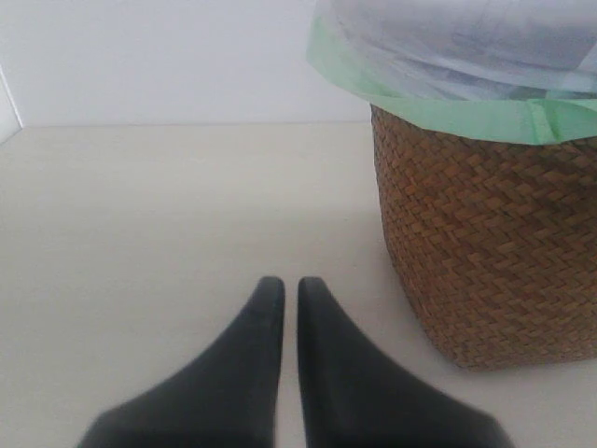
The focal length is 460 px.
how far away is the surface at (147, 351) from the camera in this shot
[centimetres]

~34.4 cm.

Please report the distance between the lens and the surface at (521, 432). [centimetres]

~27.5 cm.

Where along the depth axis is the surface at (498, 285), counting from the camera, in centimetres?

~25.3 cm.

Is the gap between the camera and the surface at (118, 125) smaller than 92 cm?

Yes.

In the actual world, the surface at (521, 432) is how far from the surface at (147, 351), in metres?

~0.255 m.

